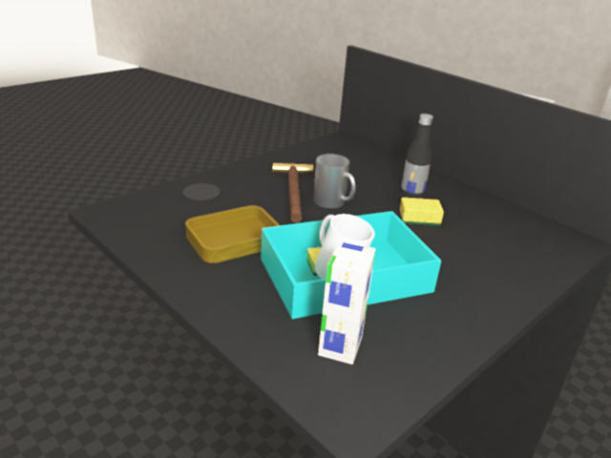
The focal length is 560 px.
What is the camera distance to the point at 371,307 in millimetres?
1054

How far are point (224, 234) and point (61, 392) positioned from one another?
3.945 ft

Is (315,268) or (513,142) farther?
(513,142)

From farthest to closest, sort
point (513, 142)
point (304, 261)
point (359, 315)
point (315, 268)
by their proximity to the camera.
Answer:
point (513, 142)
point (304, 261)
point (315, 268)
point (359, 315)

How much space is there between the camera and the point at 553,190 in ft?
4.534

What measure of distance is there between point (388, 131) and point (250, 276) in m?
0.798

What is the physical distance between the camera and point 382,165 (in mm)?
1626

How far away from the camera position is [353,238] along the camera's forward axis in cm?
108.6

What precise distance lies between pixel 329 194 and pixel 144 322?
1.347 meters

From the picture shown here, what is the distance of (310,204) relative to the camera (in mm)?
1390

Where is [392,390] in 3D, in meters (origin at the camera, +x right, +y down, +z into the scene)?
(0.138, 0.256, 0.878)

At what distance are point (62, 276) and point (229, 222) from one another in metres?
1.656

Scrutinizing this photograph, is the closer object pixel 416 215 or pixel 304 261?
pixel 304 261

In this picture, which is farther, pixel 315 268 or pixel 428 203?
pixel 428 203

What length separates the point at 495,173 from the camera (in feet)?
4.870

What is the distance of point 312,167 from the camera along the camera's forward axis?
1527mm

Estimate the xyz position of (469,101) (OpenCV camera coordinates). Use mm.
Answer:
(434, -338, 1473)

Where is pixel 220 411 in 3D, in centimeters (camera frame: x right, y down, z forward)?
(-30.6, 65.5, 199.1)

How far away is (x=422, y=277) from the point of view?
42.39 inches

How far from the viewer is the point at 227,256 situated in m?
1.153

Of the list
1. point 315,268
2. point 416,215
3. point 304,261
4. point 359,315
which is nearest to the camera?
point 359,315

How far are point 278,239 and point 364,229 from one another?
0.630 ft

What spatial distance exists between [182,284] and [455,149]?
0.875 meters
